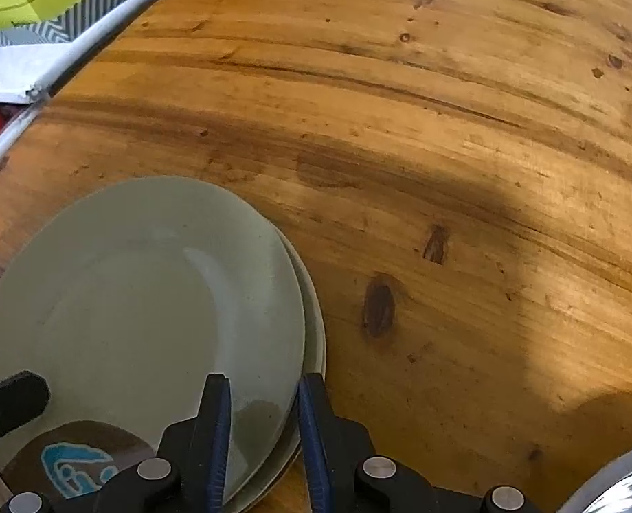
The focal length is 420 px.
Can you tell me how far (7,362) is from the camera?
0.479 ft

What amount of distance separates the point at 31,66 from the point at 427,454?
0.524 metres

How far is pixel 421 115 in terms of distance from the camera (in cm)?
22.3

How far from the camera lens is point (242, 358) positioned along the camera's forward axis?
0.450 feet

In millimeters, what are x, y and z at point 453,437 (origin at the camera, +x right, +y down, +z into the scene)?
(53, 66, 141)

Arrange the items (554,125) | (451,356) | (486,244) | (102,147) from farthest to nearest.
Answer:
(102,147) > (554,125) > (486,244) > (451,356)

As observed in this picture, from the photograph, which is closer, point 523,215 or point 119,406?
point 119,406

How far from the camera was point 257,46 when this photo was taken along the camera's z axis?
0.283 meters

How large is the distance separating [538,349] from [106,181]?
0.816ft

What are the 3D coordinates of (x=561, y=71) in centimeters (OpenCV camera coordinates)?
(17.1, -12.6, 23.3)

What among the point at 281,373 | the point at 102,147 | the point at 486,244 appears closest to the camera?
the point at 281,373

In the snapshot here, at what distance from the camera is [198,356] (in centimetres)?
14.2

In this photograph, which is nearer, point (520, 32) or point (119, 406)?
point (119, 406)

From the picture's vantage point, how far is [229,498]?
0.114m

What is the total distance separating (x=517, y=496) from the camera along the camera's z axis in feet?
0.224

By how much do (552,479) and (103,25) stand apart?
0.554 metres

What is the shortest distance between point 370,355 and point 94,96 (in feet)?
0.960

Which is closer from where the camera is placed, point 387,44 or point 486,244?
point 486,244

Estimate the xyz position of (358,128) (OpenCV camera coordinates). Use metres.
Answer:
(0.024, -0.070, 0.223)

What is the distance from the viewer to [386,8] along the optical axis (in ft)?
0.953

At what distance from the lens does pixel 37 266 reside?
0.543 feet

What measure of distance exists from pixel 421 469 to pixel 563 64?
0.888 feet

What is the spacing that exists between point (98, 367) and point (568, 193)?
23.1 cm
